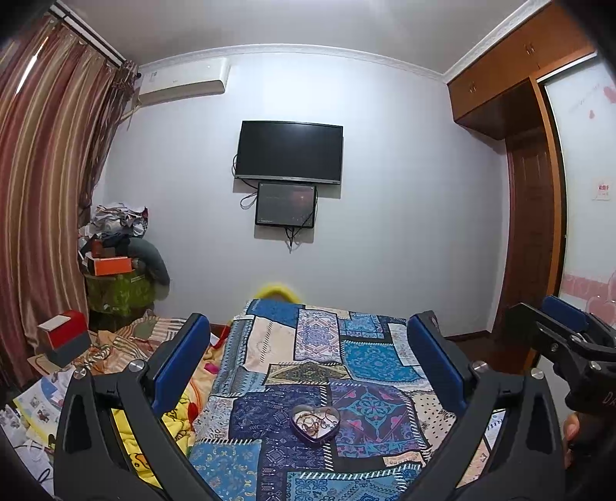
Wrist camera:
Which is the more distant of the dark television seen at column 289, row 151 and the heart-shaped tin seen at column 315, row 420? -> dark television
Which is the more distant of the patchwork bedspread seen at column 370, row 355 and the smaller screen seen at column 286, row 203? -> smaller screen
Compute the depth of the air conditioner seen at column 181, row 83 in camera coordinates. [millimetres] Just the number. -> 1361
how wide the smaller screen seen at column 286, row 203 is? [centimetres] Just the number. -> 39.3
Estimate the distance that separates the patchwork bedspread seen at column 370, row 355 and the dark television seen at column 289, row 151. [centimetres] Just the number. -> 134.3
